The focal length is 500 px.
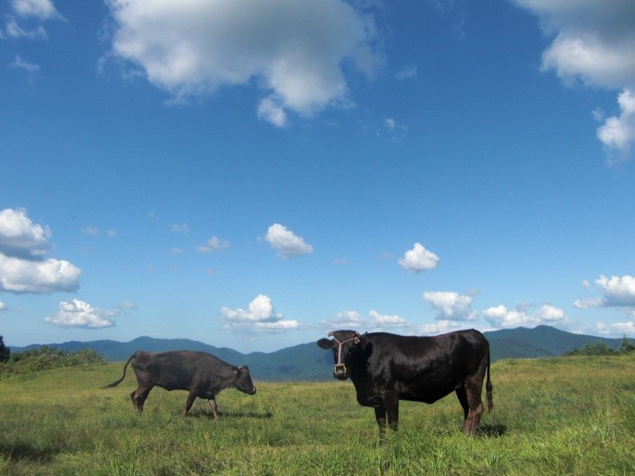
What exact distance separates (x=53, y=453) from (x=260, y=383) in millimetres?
20940

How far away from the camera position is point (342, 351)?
32.4 ft

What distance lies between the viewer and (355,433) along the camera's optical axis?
10653 mm

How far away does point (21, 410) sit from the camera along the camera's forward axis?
16581 mm

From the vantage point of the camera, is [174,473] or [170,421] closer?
[174,473]

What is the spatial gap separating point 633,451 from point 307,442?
5.87m

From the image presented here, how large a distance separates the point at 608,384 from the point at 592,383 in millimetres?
1251

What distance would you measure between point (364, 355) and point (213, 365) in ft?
25.5

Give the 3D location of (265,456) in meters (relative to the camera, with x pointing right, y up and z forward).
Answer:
(-0.73, -3.11, 7.09)

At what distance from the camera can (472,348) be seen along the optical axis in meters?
10.6

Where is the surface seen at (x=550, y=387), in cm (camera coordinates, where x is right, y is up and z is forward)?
(867, -556, 1861)

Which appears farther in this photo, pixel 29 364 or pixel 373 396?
pixel 29 364

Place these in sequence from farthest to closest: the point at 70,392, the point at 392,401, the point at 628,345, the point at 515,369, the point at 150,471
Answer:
the point at 628,345 > the point at 515,369 > the point at 70,392 > the point at 392,401 > the point at 150,471

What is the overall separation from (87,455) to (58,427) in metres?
4.24

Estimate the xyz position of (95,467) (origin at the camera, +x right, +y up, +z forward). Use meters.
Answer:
(-2.95, -3.06, 6.65)

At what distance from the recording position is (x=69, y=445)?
8.76 metres

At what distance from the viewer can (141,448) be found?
25.5 feet

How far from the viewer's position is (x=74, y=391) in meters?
24.8

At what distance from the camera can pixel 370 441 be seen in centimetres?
892

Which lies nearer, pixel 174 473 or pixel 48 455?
pixel 174 473

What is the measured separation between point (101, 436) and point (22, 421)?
4784 mm

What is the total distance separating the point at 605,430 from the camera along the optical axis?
7.54 m

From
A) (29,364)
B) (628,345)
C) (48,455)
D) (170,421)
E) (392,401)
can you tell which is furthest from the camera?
(628,345)
